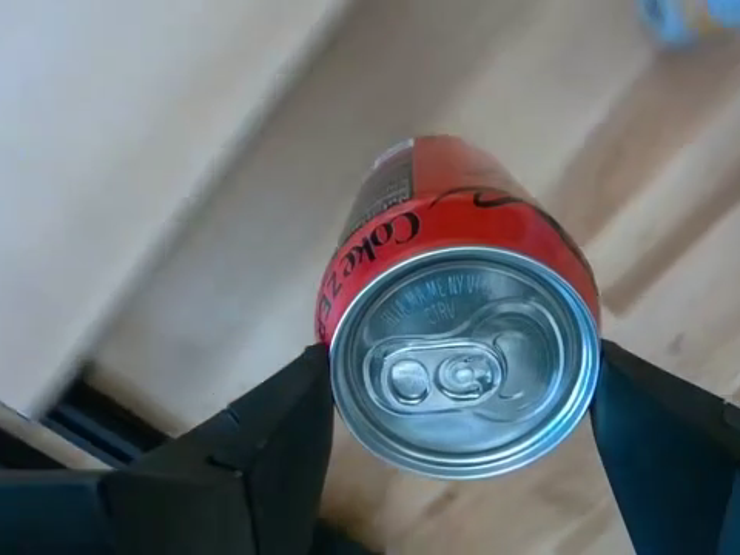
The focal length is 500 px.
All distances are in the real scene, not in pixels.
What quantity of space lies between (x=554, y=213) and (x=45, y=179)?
0.749 ft

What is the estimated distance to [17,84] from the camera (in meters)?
0.201

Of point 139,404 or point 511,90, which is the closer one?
point 511,90

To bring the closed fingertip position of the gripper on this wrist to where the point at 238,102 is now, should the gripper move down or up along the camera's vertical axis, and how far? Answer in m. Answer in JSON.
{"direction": "up", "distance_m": 0.088}

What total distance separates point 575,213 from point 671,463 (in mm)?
200

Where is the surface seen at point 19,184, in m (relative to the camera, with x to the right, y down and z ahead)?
(-0.140, -0.037, 0.213)

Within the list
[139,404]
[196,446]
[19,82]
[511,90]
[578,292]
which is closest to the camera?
[196,446]

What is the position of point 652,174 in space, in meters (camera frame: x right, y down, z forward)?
(0.144, -0.052, 0.242)

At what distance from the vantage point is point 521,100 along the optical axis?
0.774ft

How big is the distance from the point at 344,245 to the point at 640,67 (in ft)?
0.678

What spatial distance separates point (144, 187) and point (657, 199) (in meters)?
0.242

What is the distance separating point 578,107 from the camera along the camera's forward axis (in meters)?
0.235

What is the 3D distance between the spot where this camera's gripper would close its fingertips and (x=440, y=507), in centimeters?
23.5

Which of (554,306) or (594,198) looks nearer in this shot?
(554,306)

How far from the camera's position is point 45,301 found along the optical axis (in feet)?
0.746

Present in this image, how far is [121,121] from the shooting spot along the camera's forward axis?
0.204 meters

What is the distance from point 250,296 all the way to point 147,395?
8.6 cm

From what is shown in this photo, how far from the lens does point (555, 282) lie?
8.9 cm

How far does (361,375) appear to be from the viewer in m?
0.099

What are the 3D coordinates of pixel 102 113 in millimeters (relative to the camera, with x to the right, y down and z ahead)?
(-103, -64, 203)

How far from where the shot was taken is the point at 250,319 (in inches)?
10.83

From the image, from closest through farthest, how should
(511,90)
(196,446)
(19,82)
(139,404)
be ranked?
1. (196,446)
2. (19,82)
3. (511,90)
4. (139,404)

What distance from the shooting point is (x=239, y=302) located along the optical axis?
0.893 ft

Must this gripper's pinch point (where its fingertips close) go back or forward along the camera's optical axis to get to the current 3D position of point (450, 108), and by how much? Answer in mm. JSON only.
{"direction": "forward", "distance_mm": 131}

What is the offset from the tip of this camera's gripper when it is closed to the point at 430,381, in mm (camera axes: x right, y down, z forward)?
(-8, 0, -10)

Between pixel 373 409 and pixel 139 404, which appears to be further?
pixel 139 404

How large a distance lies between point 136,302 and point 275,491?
9.04 inches
